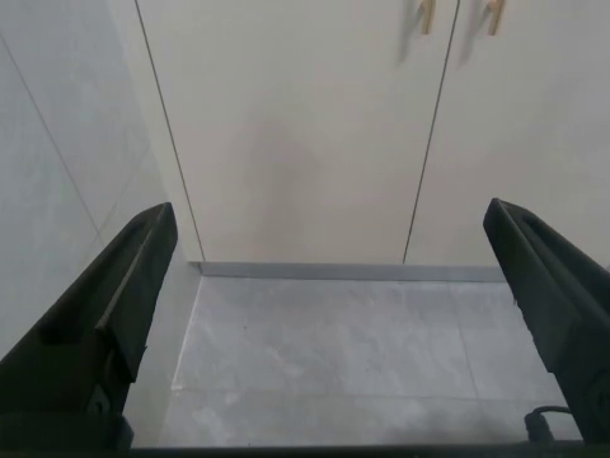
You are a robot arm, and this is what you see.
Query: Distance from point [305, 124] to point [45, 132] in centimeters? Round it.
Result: 33 centimetres.
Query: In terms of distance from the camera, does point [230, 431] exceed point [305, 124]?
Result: Yes.
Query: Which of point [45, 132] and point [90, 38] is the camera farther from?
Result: Point [90, 38].
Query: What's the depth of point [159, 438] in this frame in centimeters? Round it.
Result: 70 centimetres.
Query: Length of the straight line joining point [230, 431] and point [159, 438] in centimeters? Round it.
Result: 12 centimetres.
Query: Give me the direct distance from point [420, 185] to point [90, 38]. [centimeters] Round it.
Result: 50 centimetres.
